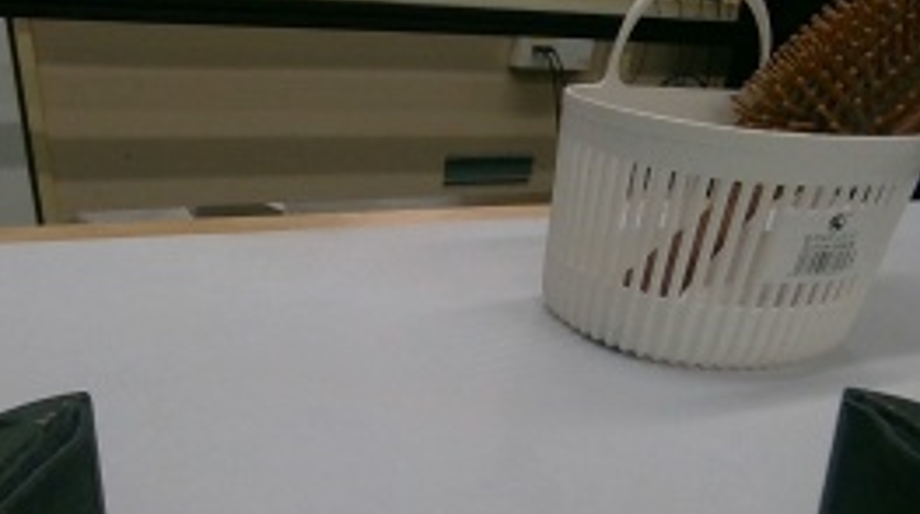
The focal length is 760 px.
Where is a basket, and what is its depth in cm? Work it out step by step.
Position in the image: (718, 222)
Edges: (563, 107), (884, 255)
Size in the image = sqrt((884 - 563)^2 + (255 - 107)^2) = 353 px
Actual size ≈ 14.7 cm
Distance = focal length * actual size / size in the image = 760 * 14.7 / 353 = 31.6 cm
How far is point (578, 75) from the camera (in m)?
1.585
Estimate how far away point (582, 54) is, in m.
1.560
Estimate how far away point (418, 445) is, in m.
0.265
